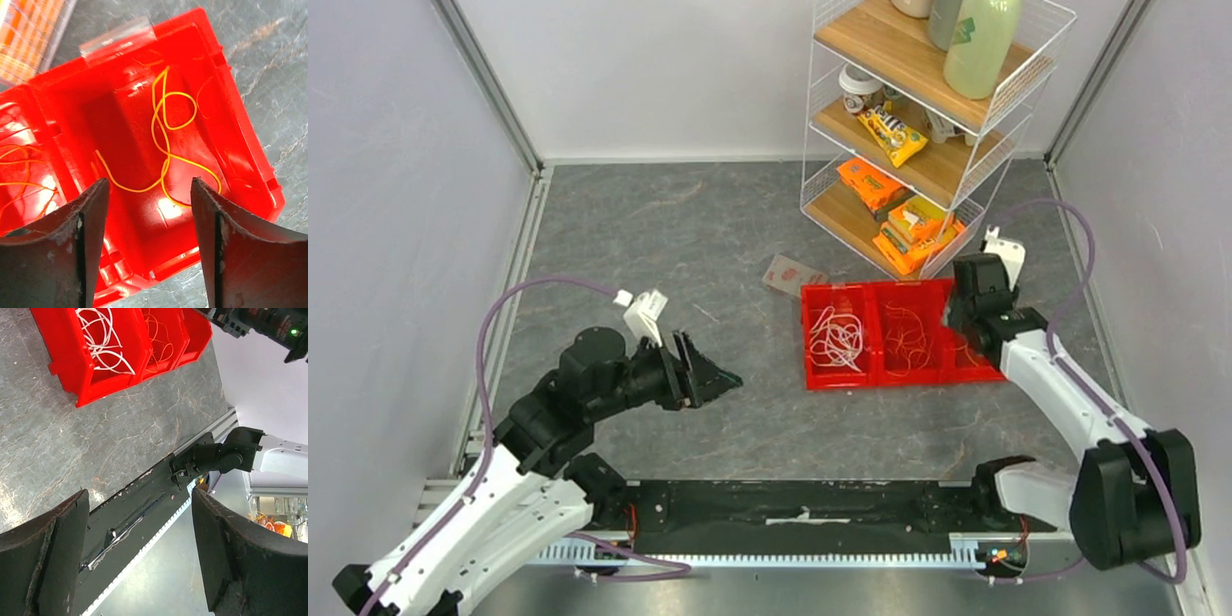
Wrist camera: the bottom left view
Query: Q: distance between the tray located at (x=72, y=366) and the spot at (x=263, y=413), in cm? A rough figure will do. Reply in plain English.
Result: Going straight from the tray located at (x=72, y=366) to the spot at (x=263, y=413) covers 63 cm.
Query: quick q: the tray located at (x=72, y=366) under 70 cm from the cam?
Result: yes
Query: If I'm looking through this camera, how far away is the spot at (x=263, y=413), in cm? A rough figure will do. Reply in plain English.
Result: The spot at (x=263, y=413) lies at roughly 77 cm from the camera.
